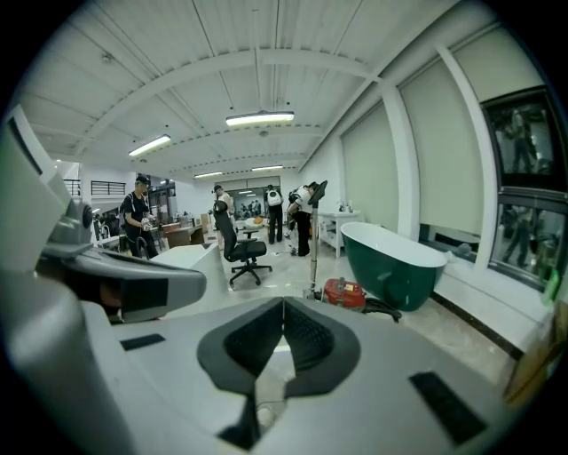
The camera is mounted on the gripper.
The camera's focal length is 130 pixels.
How do the point at (178, 183) and the point at (353, 300) compare, which is closer to the camera?
point at (353, 300)
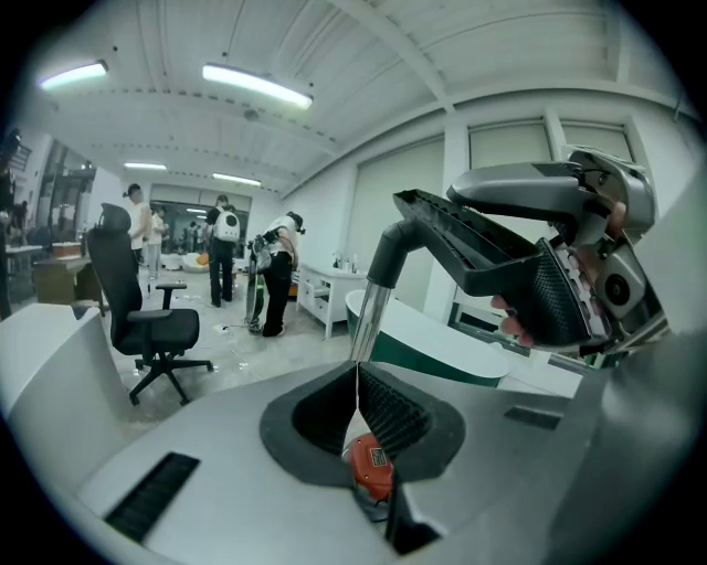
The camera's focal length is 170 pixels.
How do the point at (243, 244) and the point at (419, 304) compare, which is closer to the camera?
point at (419, 304)
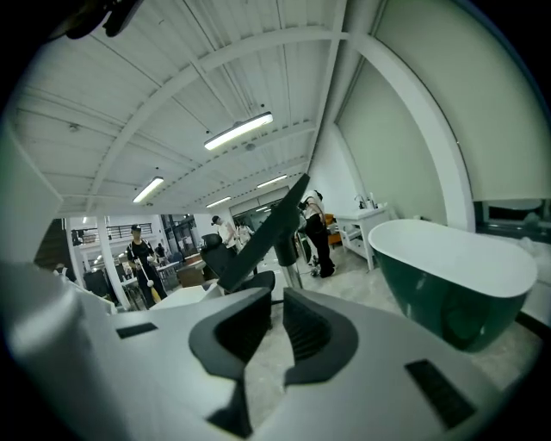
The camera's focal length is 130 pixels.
How do the point at (279, 155) and the point at (219, 254) compare, which is closer to the camera?
point at (219, 254)
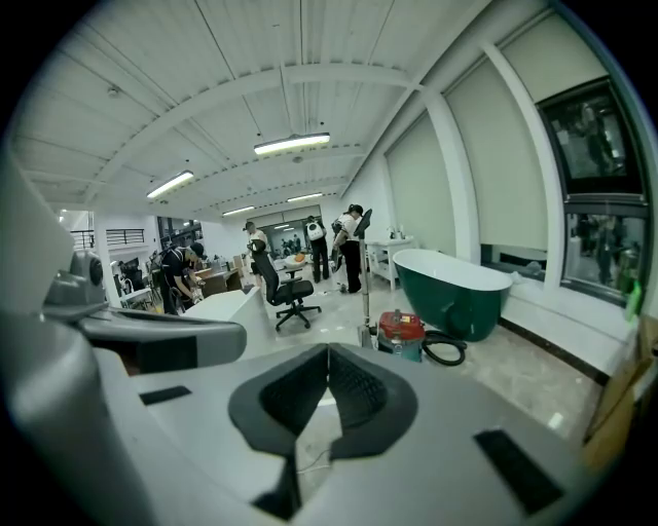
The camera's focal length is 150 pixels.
How do the point at (334, 142) and the point at (224, 240) compare, which is closer to the camera?
point at (334, 142)
